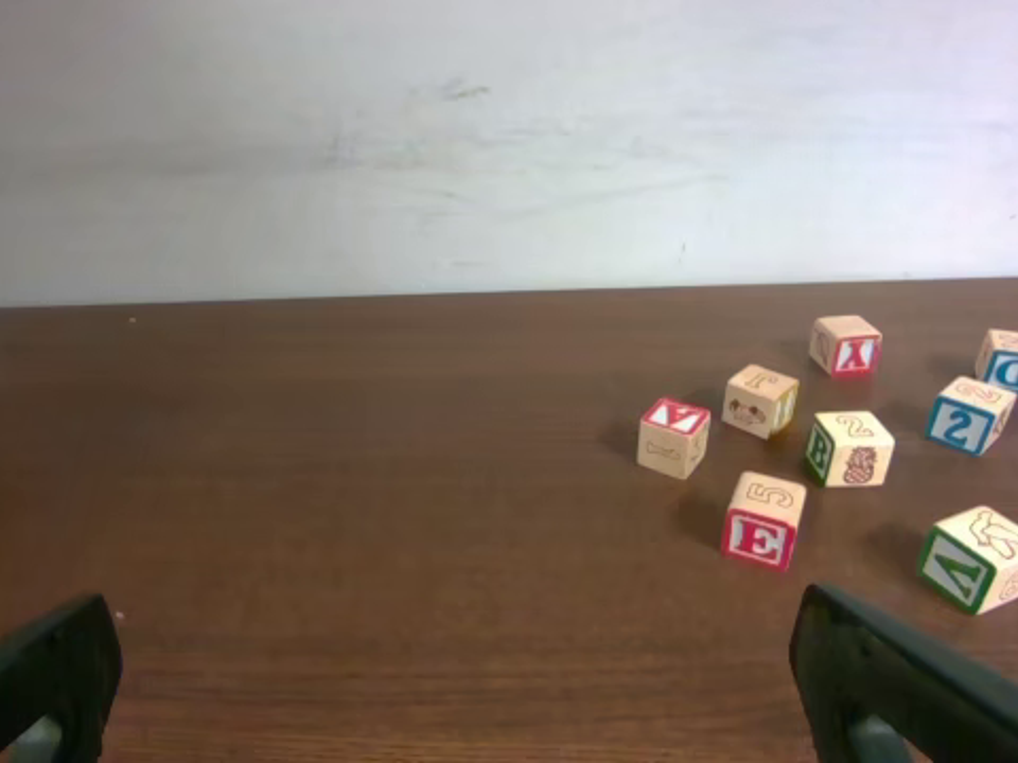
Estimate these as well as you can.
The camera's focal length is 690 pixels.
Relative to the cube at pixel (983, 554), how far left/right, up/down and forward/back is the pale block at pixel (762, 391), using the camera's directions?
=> left: 4.2 centimeters; up: 6.7 centimeters; forward: 11.6 centimeters
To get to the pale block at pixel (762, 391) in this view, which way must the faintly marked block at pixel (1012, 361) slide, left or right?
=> left
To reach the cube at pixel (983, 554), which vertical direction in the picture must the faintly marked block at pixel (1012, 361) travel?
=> down
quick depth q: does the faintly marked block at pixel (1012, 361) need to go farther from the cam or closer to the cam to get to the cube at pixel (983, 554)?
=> closer
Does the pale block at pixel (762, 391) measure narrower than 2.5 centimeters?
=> no
